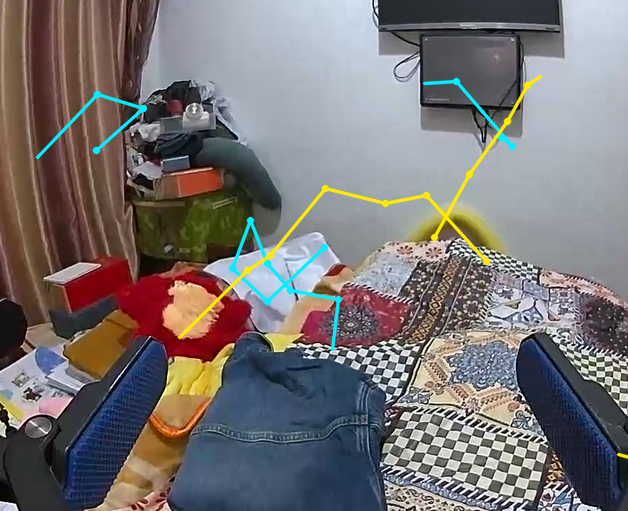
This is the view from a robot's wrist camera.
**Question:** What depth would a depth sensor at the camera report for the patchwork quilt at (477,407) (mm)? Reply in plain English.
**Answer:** In this image, the depth of the patchwork quilt at (477,407) is roughly 499 millimeters.

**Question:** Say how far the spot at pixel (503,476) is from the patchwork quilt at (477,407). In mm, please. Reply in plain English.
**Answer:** Between the spot at pixel (503,476) and the patchwork quilt at (477,407), the distance is 117 millimeters.

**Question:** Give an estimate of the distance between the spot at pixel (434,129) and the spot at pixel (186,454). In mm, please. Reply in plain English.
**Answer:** Between the spot at pixel (434,129) and the spot at pixel (186,454), the distance is 1542 millimeters.

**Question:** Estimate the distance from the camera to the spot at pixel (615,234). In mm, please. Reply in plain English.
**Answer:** The spot at pixel (615,234) lies at roughly 1368 millimeters from the camera.

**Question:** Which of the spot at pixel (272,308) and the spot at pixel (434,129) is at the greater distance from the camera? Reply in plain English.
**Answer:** For the spot at pixel (272,308) versus the spot at pixel (434,129), the deeper object is the spot at pixel (434,129).

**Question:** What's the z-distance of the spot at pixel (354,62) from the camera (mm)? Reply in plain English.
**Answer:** The camera sees the spot at pixel (354,62) at a depth of 1670 millimeters.

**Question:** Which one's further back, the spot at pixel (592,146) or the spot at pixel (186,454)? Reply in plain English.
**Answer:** Between the spot at pixel (592,146) and the spot at pixel (186,454), the more distant from the lens is the spot at pixel (592,146).

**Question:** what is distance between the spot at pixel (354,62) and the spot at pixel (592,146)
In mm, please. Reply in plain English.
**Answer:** The spot at pixel (354,62) and the spot at pixel (592,146) sit about 1076 millimeters from each other.

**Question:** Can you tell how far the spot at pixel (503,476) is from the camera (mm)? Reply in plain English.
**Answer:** Along the camera's viewing axis, the spot at pixel (503,476) is 396 millimeters out.

